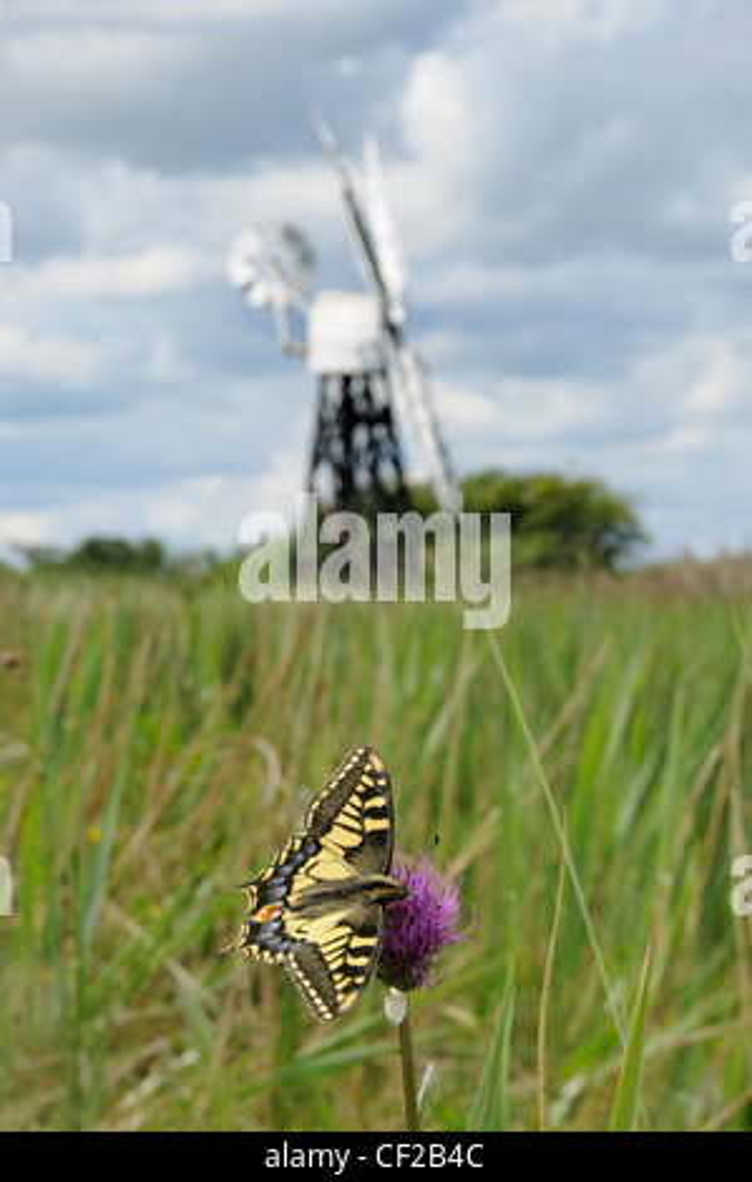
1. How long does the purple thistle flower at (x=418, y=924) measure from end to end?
0.037 m
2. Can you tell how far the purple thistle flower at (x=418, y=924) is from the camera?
0.511 m
